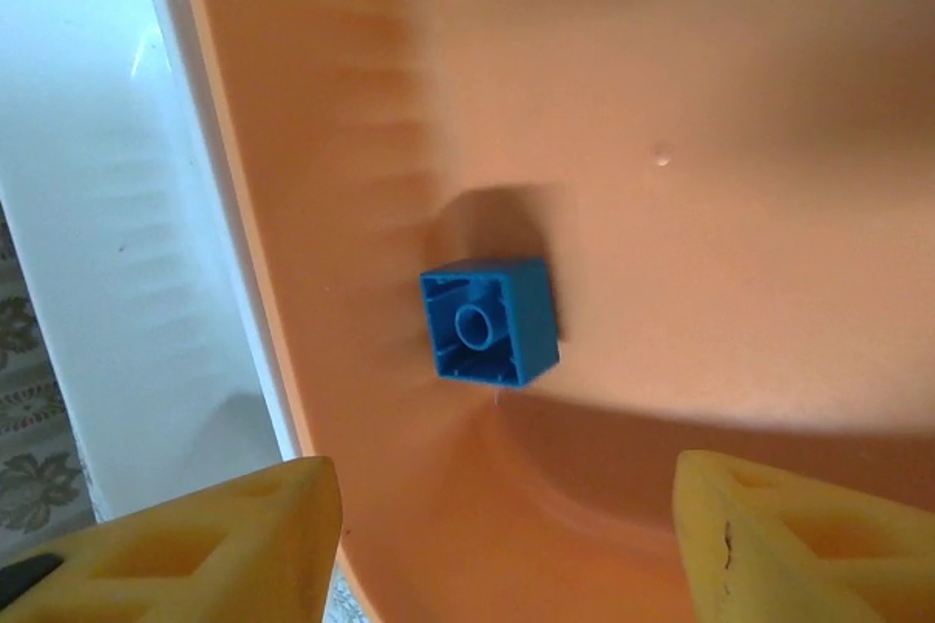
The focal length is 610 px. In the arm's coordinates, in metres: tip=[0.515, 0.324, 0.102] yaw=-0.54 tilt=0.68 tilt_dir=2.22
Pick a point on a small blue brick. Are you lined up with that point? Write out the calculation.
Small blue brick: pixel (489, 322)
Going straight down, the gripper lands at: (681, 340)
Offset right in the image ≈ -0.043 m
Offset up in the image ≈ 0.003 m
Image right, in the arm's axes = (cos(yaw), sin(yaw)) = (cos(-0.54), sin(-0.54)) = (0.858, -0.514)
Image up, in the arm's axes = (-sin(yaw), cos(yaw)) = (0.514, 0.858)
Move = offset right * image right + offset up * image up = -0.043 * (0.858, -0.514) + 0.003 * (0.514, 0.858) = (-0.035, 0.025) m
New position = tip + move = (0.515, 0.324) + (-0.035, 0.025) = (0.480, 0.349) m
Distance to move = sqrt((-0.035)^2 + 0.025^2) = 0.043 m
Lined up (within 0.02 m)? 0.043 >= 0.02, so no
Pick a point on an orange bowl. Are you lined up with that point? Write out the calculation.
Orange bowl: pixel (742, 113)
Going straight down, the gripper lands at: (681, 340)
Offset right in the image ≈ 0.012 m
Offset up in the image ≈ 0.055 m
Image right, in the arm's axes = (cos(yaw), sin(yaw)) = (cos(-0.54), sin(-0.54)) = (0.858, -0.514)
Image up, in the arm's axes = (-sin(yaw), cos(yaw)) = (0.514, 0.858)
Move = offset right * image right + offset up * image up = 0.012 * (0.858, -0.514) + 0.055 * (0.514, 0.858) = (0.039, 0.041) m
New position = tip + move = (0.515, 0.324) + (0.039, 0.041) = (0.554, 0.365) m
Distance to move = sqrt(0.039^2 + 0.041^2) = 0.057 m
Lined up (within 0.02 m)? 0.057 >= 0.02, so no
